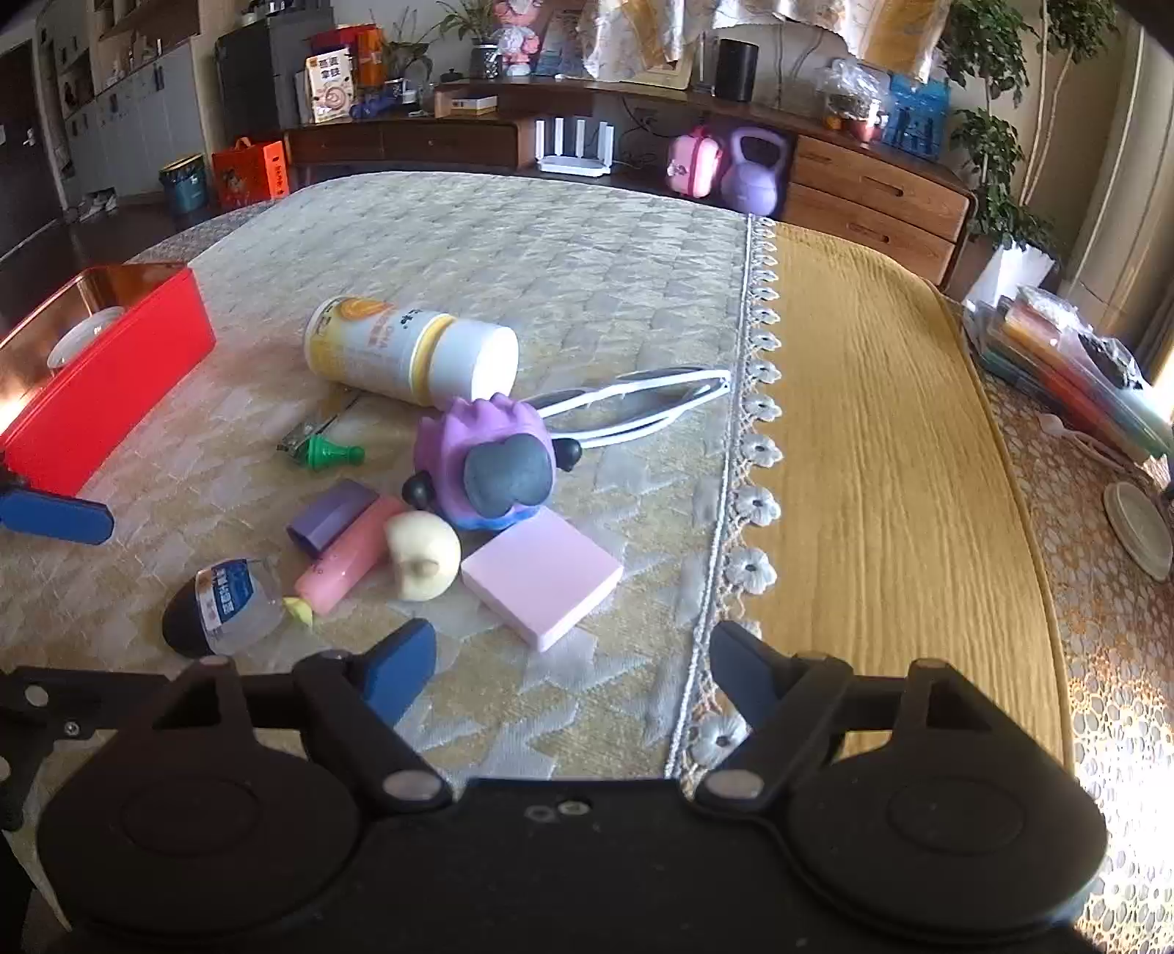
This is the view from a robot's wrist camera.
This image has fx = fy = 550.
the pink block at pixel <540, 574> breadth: 4.2 cm
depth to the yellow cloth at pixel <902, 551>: 21.3 cm
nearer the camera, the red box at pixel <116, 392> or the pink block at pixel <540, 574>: the pink block
